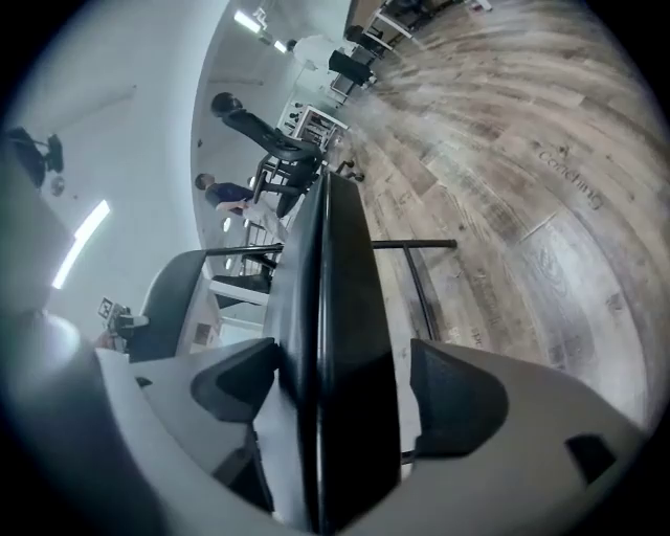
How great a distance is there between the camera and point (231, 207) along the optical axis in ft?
6.34

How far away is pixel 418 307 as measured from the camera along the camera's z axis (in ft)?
1.55

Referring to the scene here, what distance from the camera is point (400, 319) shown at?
0.52m

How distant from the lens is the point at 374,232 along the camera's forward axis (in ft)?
2.58

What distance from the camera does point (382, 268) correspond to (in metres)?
0.68

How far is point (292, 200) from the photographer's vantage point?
3.804ft
